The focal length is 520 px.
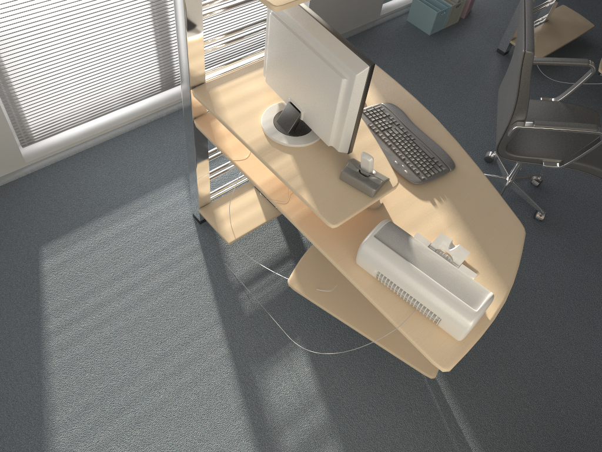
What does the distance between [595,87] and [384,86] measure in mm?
2369

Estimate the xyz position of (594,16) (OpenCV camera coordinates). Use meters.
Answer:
(2.58, -1.84, 4.59)

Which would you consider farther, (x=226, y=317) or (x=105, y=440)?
(x=226, y=317)

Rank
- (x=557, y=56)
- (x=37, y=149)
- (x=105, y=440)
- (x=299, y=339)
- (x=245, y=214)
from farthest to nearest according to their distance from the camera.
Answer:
1. (x=557, y=56)
2. (x=37, y=149)
3. (x=245, y=214)
4. (x=299, y=339)
5. (x=105, y=440)

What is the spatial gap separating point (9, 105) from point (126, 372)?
1.46m

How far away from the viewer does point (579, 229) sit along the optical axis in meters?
3.03

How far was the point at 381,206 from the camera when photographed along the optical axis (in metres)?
2.00

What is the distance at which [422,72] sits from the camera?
3800mm

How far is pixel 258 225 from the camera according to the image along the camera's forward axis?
8.62 feet

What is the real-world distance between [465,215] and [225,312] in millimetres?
1179

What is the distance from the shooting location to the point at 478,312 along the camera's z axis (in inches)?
62.2

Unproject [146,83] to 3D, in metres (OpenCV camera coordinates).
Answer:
(-0.92, -0.84, 3.08)

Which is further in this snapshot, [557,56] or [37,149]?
[557,56]

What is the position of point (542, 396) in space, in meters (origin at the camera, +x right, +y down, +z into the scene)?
(1.10, 0.78, 2.38)

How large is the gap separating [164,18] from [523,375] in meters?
2.61

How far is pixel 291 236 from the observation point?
2.77 meters

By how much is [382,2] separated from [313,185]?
277 cm

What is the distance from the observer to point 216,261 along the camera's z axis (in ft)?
8.63

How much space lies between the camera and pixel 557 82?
3.91 m

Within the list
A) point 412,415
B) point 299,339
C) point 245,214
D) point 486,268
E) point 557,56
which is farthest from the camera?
point 557,56

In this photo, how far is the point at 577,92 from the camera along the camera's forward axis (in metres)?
3.86

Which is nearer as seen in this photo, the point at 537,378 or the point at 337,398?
the point at 337,398

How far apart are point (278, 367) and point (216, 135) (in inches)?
41.3
